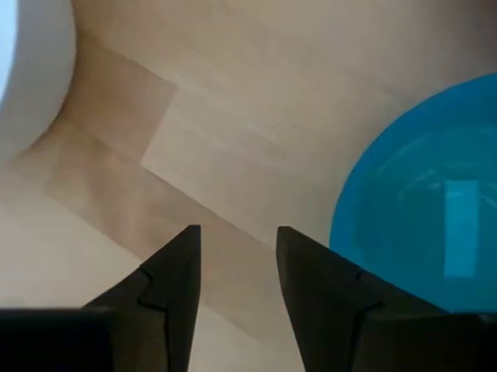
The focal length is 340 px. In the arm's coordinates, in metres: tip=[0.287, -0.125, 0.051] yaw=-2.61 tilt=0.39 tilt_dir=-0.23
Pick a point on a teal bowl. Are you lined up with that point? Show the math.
Teal bowl: pixel (440, 238)
Where the gripper would land: (269, 211)
Error right in the picture ≈ 0.078 m
Error up in the picture ≈ -0.009 m
Picture right, in the arm's axes = (cos(yaw), sin(yaw)) = (cos(-2.61), sin(-2.61)) = (-0.862, -0.507)
Picture up, in the arm's axes = (-sin(yaw), cos(yaw)) = (0.507, -0.862)
Move = error right × picture right + error up × picture up = 0.078 × (-0.862, -0.507) + (-0.009) × (0.507, -0.862) = (-0.072, -0.032) m
New position = tip + move = (0.287, -0.125) + (-0.072, -0.032) = (0.215, -0.157) m
Length of the move = √((-0.072)² + (-0.032)²) = 0.079 m
Lined up (within 0.02 m)? 0.079 ≥ 0.02, so no
